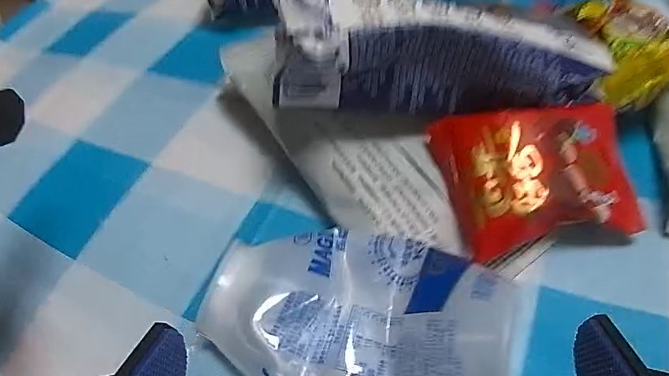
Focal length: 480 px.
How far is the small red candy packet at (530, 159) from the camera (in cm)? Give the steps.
Real size ≈ 4.4 cm
Opposite edges: (521, 110), (546, 234)
Size in the image = √((546 − 521)² + (234 − 110)²) = 126 px
Distance from the camera = focal length × real size ÷ size in the image = 480 × 4.4 ÷ 126 = 16.8 cm
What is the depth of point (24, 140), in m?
0.21
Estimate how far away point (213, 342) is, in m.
0.13
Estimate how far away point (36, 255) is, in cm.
16.3
